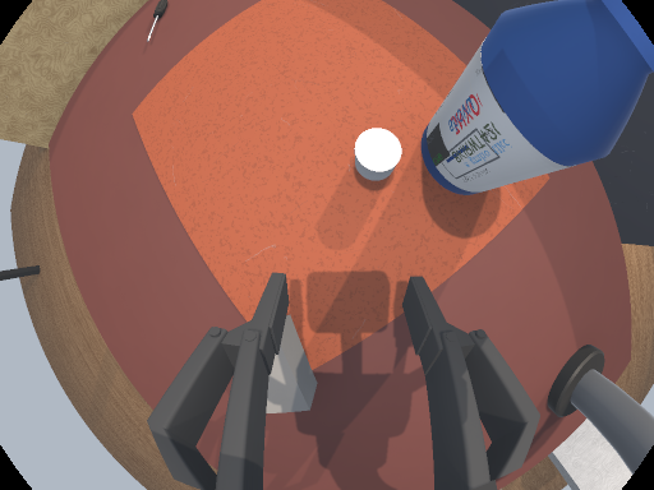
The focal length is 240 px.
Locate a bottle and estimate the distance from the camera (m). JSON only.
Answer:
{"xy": [520, 109], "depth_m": 0.047}

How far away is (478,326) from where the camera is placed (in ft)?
0.495

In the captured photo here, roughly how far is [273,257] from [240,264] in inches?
1.07

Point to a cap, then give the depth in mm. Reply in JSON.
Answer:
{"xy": [377, 153], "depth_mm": 126}

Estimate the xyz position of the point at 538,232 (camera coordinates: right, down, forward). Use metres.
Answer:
(0.172, -0.010, 0.140)

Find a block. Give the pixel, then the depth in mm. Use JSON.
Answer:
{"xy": [290, 375], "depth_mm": 133}

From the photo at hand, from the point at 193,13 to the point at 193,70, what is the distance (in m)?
0.124

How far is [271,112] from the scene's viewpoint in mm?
158

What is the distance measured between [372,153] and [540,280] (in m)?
0.175

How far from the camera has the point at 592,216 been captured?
128 mm

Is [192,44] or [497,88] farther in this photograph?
[192,44]

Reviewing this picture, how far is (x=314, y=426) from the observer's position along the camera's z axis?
0.565 ft

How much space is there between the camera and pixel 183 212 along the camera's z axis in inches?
6.74

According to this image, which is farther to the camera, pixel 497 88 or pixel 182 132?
pixel 182 132

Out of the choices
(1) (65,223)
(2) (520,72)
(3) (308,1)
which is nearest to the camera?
(2) (520,72)

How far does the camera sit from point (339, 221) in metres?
0.157

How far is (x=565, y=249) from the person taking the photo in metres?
0.136

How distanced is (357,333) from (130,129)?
0.997 feet

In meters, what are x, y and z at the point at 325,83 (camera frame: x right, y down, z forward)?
(-0.001, -0.122, 0.151)

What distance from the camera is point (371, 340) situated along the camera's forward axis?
6.34 inches
